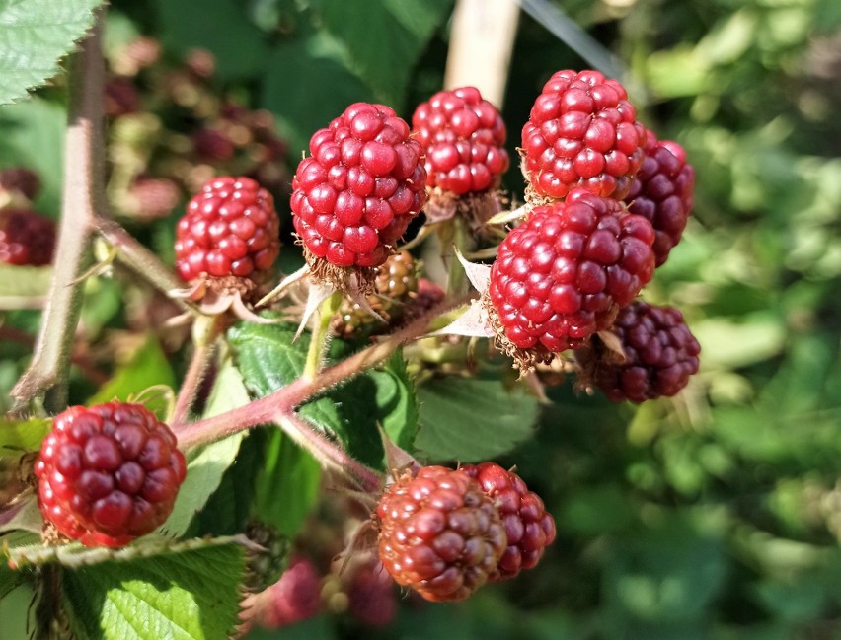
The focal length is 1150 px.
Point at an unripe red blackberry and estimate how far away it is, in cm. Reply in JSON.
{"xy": [566, 274], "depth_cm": 12.2}
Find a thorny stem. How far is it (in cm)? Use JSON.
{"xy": [71, 229], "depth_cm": 15.0}
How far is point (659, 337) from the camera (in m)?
0.144
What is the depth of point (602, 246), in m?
0.122
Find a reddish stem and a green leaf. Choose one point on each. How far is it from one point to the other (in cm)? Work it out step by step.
Reddish stem: pixel (307, 387), depth ≈ 13.8 cm
Green leaf: pixel (157, 596), depth ≈ 13.1 cm
Gap in the image plane ≈ 2.9 cm
Depth gap = 13.8 - 13.1 = 0.7 cm
Distance = √(gap in the image plane² + depth gap²) = √(2.9² + 0.7²) = 3.0 cm
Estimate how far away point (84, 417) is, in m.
0.121
